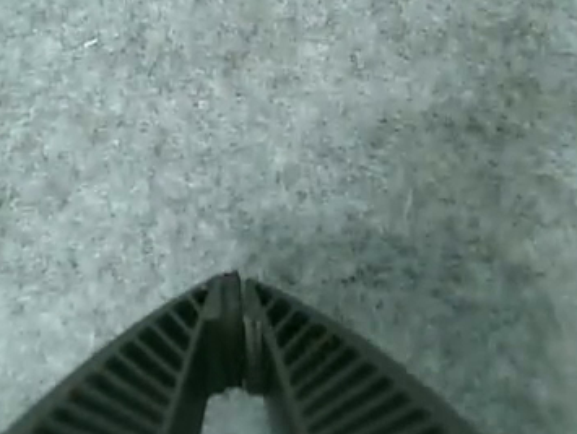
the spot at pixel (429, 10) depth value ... 178 mm
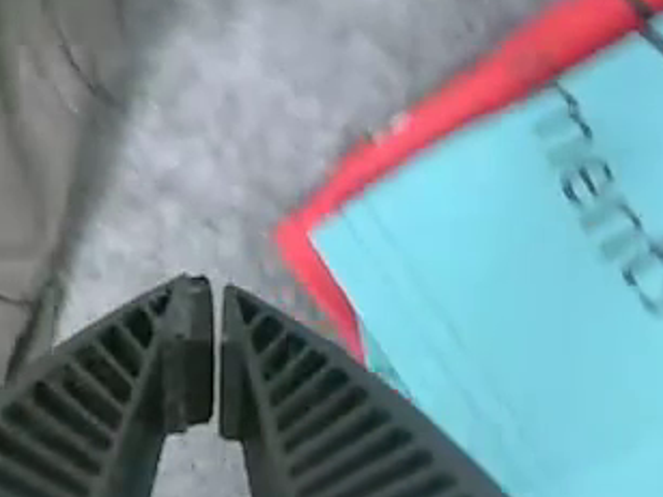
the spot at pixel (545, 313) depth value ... 240 mm
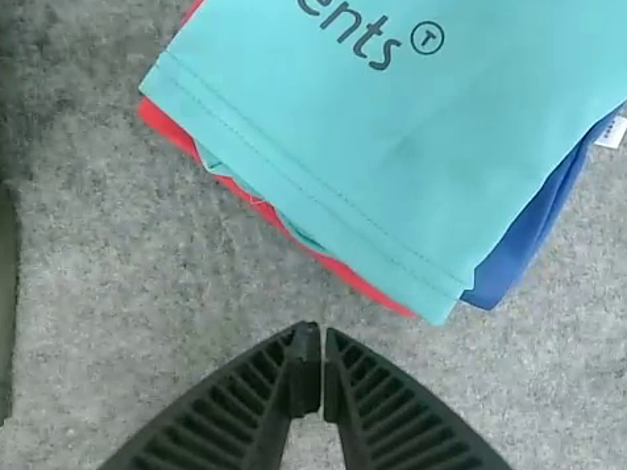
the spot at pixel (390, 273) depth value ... 198 mm
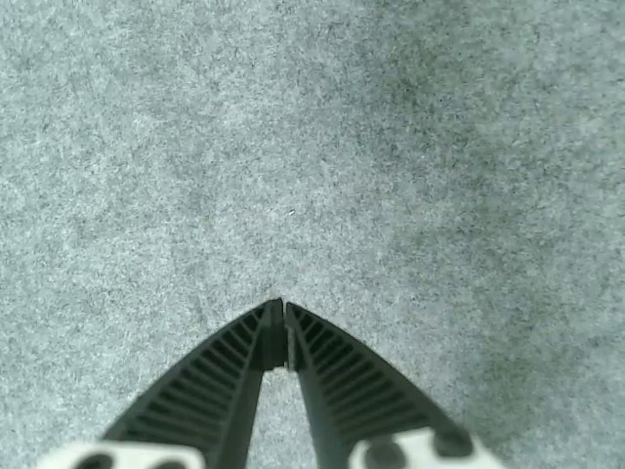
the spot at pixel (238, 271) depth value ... 257 mm
